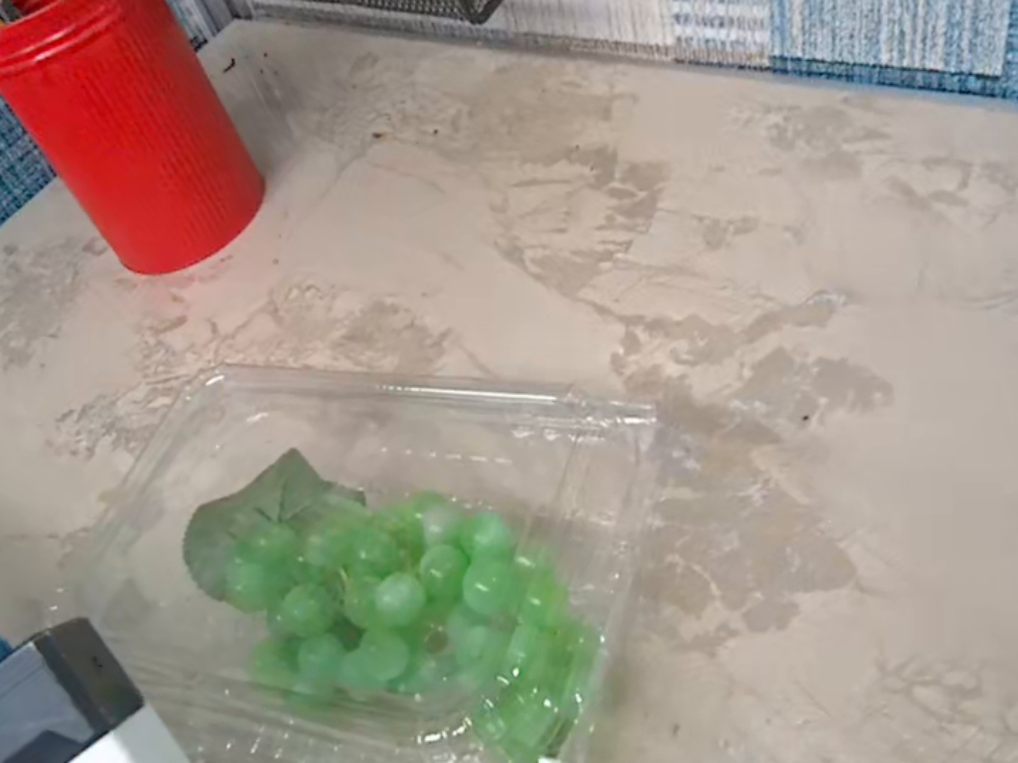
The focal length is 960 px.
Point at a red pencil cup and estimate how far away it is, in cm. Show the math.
Pixel: (124, 107)
Edge pixels: (47, 157), (191, 48)
Size in pixels = √((191 − 47)² + (157 − 48)²) = 181 px
Physical size ≈ 10.1 cm
Depth = focal length × physical size ÷ size in pixels = 960 × 10.1 ÷ 181 = 53.6 cm
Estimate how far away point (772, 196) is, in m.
0.496
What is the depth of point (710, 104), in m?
0.557
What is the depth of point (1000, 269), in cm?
42.7
